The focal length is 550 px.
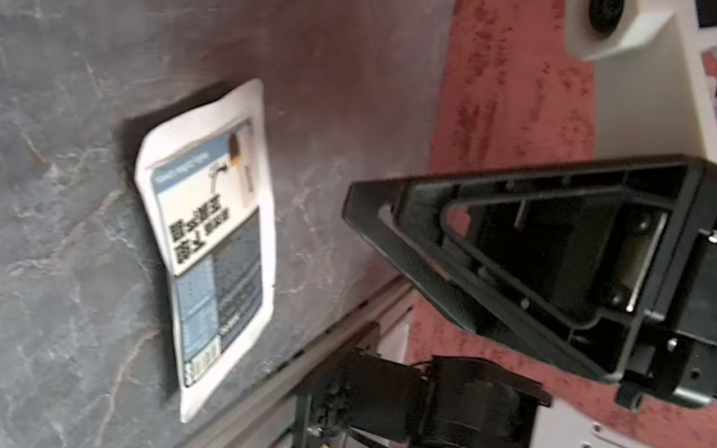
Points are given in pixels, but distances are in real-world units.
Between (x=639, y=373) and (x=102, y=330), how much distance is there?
0.179 m

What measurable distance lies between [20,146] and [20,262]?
0.105ft

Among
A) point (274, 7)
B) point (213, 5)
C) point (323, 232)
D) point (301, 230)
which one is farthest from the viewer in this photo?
point (323, 232)

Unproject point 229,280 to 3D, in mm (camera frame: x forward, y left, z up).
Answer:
(250, 60, -25)

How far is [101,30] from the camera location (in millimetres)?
171

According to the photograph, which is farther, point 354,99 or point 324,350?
point 324,350

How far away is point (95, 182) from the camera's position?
17.5cm

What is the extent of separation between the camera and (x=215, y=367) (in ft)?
0.821

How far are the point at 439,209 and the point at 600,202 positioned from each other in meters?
0.048

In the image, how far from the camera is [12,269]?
0.472ft

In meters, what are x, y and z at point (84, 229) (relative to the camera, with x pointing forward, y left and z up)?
(0.172, 0.092, -0.001)

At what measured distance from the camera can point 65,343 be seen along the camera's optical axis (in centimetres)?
16.8

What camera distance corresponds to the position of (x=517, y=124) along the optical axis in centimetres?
74.8

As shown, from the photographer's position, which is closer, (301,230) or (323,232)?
(301,230)

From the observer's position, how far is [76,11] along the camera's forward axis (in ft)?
0.525

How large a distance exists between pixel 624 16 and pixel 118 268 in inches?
7.54

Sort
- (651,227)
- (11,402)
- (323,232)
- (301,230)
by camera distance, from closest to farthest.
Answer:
(11,402) → (651,227) → (301,230) → (323,232)

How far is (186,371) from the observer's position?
0.226 meters

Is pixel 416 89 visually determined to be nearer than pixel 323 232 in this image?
No

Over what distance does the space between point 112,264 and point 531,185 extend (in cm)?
14.0

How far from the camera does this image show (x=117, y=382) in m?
0.199

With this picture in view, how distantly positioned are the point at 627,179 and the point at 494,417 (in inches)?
10.86

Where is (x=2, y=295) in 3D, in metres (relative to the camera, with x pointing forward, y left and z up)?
(0.141, 0.104, -0.019)
